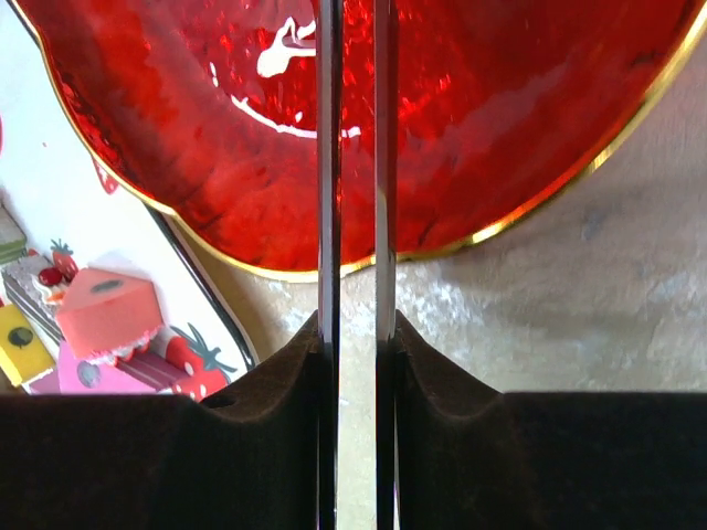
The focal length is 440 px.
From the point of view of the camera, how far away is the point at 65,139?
0.789 ft

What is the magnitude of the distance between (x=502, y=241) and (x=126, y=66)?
6.28 inches

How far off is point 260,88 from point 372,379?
13.0 centimetres

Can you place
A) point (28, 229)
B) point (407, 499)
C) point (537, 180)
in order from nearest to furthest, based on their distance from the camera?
point (407, 499)
point (537, 180)
point (28, 229)

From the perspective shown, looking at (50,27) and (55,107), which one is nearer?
(50,27)

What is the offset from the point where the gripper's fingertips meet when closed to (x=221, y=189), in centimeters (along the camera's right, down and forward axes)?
(-5.3, -4.7, 1.7)

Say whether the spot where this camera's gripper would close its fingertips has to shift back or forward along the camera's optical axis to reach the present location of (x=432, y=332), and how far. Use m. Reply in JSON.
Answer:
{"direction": "forward", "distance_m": 0.020}

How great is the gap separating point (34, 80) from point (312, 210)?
0.194 meters

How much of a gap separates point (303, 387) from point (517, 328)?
0.093 metres

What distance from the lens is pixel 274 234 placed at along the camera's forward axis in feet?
0.509

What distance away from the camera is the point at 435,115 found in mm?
132

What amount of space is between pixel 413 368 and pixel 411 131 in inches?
3.10

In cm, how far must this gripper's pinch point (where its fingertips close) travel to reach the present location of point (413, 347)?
4.7

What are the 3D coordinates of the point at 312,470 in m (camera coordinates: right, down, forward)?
(-0.010, 0.041, 0.089)

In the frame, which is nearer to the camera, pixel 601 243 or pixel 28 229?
pixel 601 243

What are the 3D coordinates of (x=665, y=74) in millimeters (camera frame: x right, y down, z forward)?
(72, -46, 101)

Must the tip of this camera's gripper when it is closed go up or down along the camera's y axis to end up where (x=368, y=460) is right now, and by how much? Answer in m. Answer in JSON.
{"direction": "down", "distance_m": 0.082}

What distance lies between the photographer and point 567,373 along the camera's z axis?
148 mm

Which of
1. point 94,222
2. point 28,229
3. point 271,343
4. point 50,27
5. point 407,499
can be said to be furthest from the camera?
point 28,229

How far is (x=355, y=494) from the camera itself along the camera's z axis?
24.0 cm

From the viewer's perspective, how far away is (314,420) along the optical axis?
0.095 meters

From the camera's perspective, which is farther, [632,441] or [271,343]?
[271,343]

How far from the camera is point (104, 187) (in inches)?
9.42

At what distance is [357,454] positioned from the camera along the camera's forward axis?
0.736ft

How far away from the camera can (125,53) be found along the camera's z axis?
17.0 centimetres

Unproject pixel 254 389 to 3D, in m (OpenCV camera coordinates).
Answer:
(-0.020, 0.022, 0.081)

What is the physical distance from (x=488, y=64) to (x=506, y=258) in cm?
6.0
